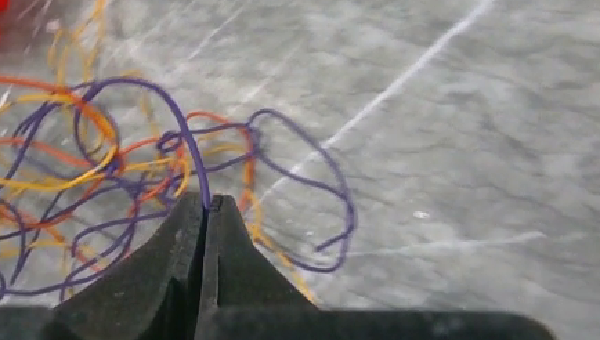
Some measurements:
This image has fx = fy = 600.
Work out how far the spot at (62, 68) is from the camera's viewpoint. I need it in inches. 11.5
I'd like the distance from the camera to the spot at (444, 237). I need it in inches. 10.3
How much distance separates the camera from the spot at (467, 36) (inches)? 10.3
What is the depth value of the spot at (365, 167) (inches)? 10.5
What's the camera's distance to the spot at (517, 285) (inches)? 10.1
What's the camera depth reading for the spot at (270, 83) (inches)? 10.8
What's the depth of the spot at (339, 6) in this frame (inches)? 10.6
